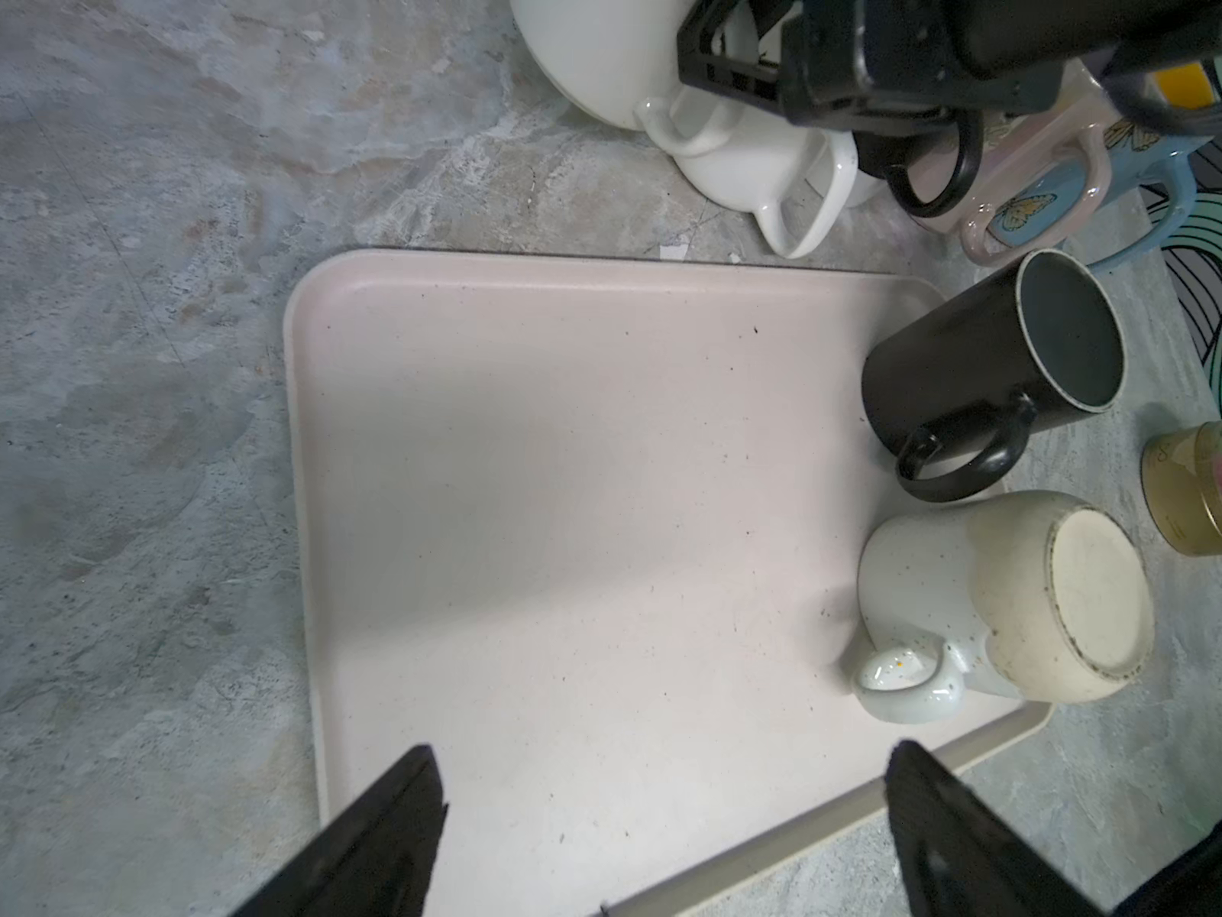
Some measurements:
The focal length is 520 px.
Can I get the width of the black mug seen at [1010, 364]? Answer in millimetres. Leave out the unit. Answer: 77
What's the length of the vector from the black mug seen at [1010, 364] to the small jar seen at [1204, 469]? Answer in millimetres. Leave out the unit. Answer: 288
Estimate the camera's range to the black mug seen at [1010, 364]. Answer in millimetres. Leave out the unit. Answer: 236
